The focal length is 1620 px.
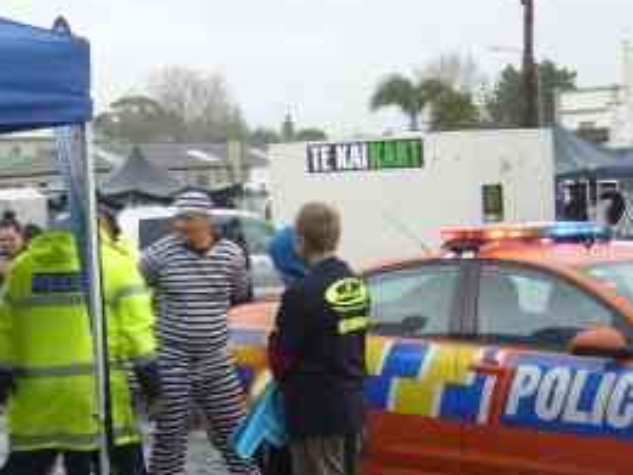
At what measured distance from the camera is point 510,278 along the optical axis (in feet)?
26.7

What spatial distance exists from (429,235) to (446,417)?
14342 millimetres

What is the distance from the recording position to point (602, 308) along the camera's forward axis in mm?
7725

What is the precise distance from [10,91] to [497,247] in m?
3.12

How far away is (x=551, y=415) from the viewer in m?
7.59

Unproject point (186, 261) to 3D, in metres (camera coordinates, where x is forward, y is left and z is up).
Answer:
(7.81, 0.63, -0.12)

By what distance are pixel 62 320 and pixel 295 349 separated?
1.16 metres

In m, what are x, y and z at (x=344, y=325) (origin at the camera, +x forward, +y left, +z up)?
(6.36, -0.11, -0.34)

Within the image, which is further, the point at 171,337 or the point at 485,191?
the point at 485,191

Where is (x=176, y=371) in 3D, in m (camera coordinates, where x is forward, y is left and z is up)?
(7.79, 0.68, -0.65)

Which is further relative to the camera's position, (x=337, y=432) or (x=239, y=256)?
(x=239, y=256)

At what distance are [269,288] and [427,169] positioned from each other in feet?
14.3

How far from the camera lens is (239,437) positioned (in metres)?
6.95

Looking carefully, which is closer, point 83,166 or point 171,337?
point 83,166

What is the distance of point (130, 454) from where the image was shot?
23.3 ft

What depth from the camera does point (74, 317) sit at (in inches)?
272

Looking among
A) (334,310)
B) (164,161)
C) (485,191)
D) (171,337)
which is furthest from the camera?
(164,161)

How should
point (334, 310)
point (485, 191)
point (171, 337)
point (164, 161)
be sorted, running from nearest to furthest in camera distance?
point (334, 310), point (171, 337), point (485, 191), point (164, 161)

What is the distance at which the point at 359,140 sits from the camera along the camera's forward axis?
74.0 feet

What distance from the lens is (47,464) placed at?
6998 mm

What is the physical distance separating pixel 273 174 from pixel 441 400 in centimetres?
1499

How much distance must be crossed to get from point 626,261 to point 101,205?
112 inches

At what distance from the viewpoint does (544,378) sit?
7651 mm
